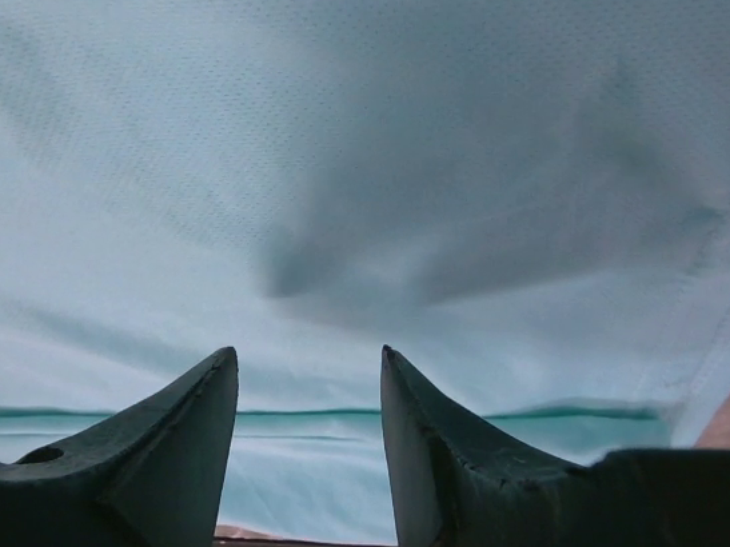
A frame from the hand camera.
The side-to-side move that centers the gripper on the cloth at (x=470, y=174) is four centimetres right.
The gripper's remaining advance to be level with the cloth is two centimetres.
